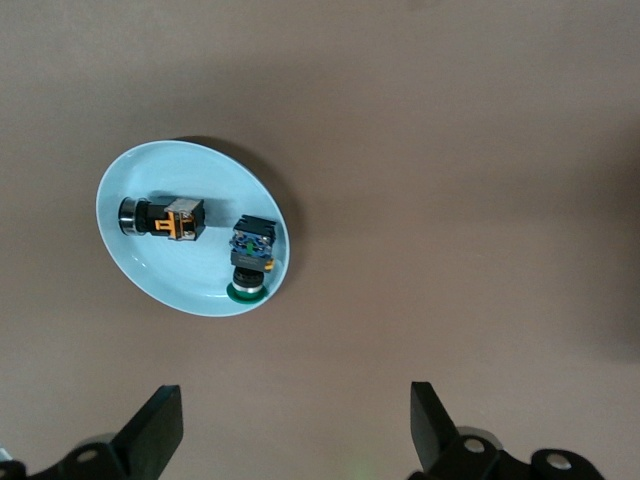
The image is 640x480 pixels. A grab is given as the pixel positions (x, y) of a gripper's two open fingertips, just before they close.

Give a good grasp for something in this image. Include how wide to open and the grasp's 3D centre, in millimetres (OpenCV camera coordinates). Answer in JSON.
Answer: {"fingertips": [[159, 241], [187, 177]], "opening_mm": 78, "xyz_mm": [-137, -30, 353]}

